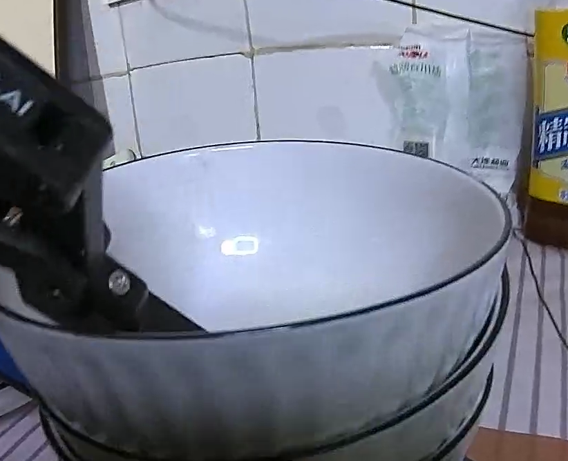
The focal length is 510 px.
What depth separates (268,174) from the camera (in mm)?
148

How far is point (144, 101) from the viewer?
531mm

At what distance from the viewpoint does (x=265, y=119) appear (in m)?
0.476

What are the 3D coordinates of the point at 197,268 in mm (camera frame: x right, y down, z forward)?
(-25, 11, 146)

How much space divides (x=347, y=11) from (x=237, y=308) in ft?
1.099

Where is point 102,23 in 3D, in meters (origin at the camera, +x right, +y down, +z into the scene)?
(-0.194, -0.238, 0.513)

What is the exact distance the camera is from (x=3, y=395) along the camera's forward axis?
0.563 ft

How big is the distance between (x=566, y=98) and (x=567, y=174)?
5.2 cm

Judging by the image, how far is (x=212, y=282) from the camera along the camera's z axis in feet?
0.483

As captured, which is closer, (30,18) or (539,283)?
(539,283)

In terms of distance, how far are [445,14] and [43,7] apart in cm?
41.1

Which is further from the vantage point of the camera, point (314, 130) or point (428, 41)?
point (314, 130)

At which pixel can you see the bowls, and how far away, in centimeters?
(271, 432), 6.2 centimeters

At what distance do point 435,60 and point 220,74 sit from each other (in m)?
0.208

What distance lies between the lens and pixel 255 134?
48.7cm

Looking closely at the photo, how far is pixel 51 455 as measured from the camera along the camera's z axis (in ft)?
0.581

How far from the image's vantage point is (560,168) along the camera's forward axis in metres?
0.306

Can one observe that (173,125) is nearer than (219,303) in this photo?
No
